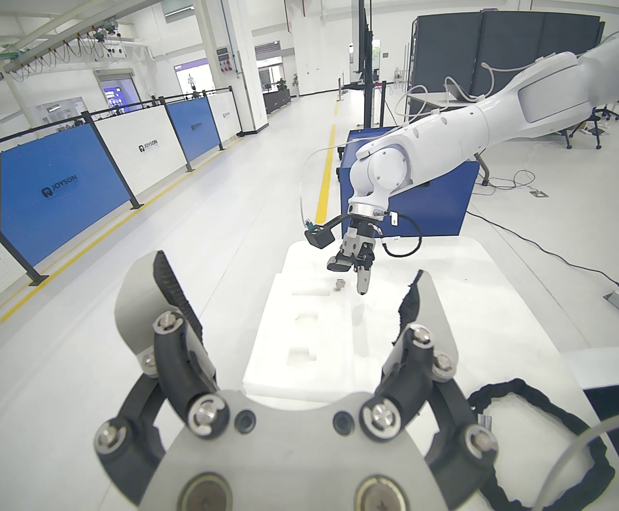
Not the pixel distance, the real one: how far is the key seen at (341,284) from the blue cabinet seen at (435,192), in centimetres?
44.5 cm
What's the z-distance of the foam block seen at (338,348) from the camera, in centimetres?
44.4 cm
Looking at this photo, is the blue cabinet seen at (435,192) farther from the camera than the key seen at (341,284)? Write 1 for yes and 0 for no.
1
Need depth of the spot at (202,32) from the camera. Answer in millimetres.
4628 mm
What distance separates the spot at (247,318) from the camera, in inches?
53.1 in
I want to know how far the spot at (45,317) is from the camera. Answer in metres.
1.607 m
